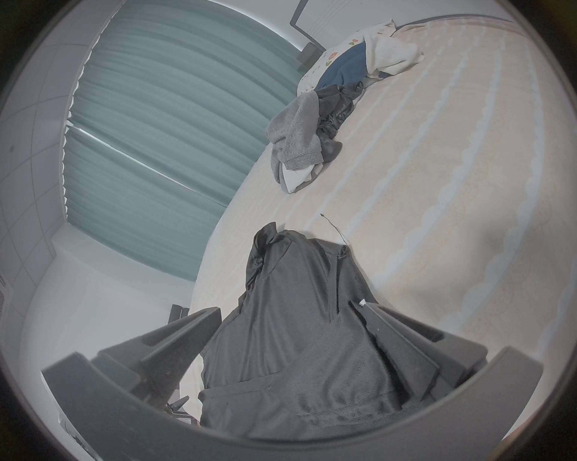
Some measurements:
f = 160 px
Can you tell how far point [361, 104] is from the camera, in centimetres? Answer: 29.5 centimetres.
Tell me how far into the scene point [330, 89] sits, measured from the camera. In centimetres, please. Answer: 29.9 centimetres.
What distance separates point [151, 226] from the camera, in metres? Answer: 1.524 metres.
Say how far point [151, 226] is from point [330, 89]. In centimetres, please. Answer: 217.3 centimetres.
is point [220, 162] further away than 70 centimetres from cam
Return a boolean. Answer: True
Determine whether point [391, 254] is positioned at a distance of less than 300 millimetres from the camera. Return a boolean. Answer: True
